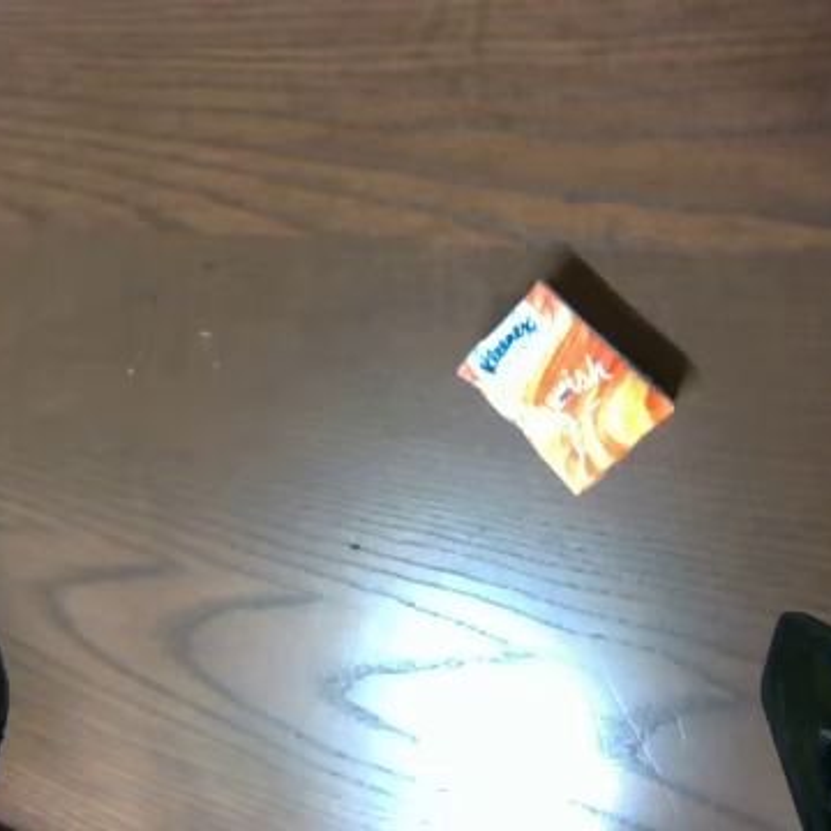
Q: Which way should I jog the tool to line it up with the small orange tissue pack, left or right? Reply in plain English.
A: Right, judging by the image.
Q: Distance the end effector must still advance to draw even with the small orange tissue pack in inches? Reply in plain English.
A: About 8.0 inches along the axis.
